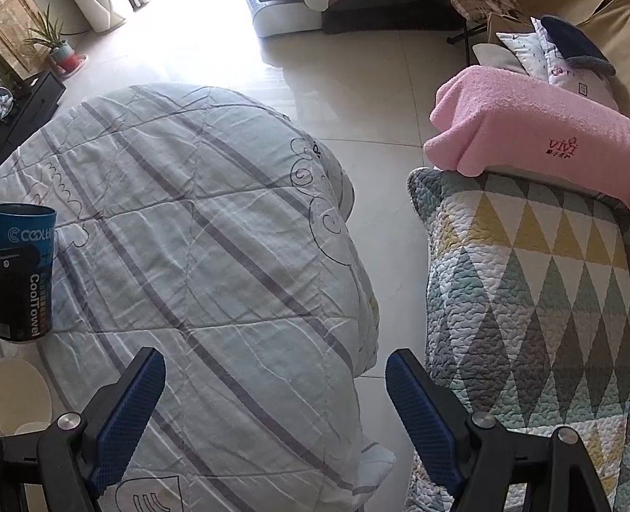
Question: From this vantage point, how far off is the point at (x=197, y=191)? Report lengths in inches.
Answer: around 10.6 inches

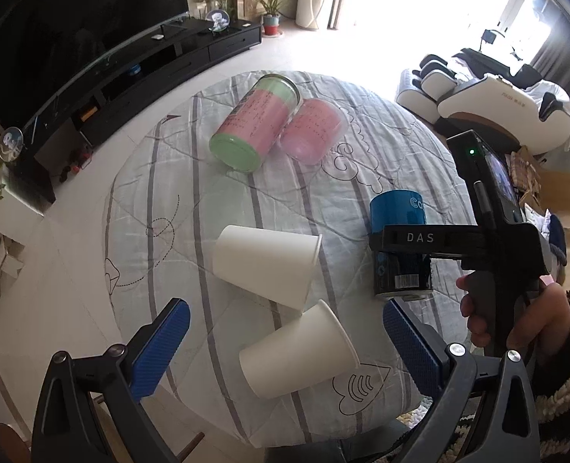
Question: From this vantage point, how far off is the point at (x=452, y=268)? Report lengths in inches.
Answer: around 10.3 inches

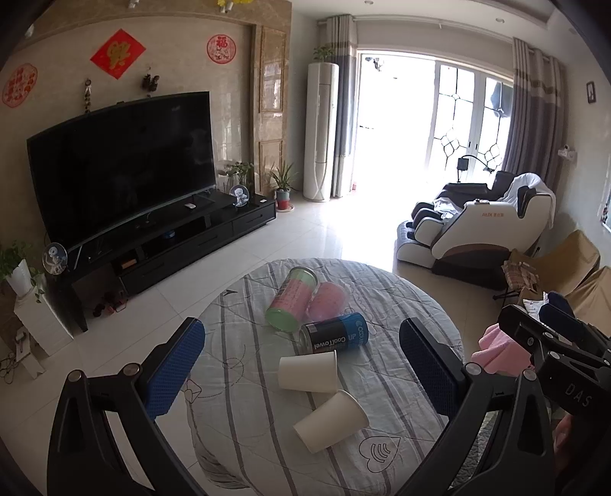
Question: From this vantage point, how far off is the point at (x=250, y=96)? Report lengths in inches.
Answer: around 75.4 inches

